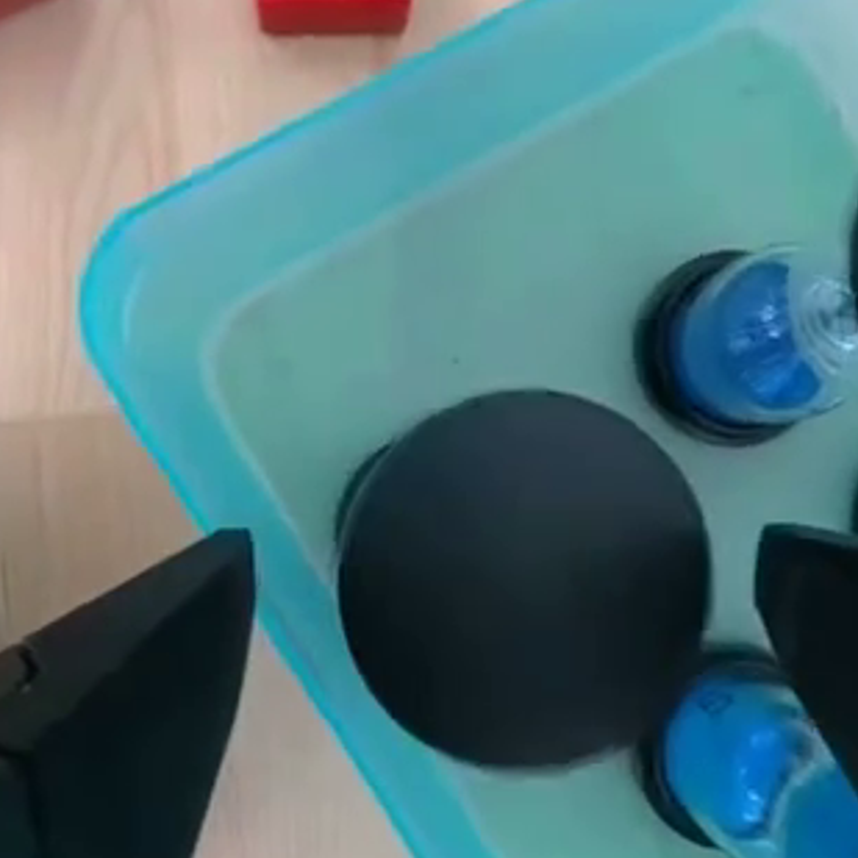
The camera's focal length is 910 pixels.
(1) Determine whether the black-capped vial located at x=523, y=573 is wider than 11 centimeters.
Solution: No.
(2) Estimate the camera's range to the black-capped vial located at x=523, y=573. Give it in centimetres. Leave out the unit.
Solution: 10.8
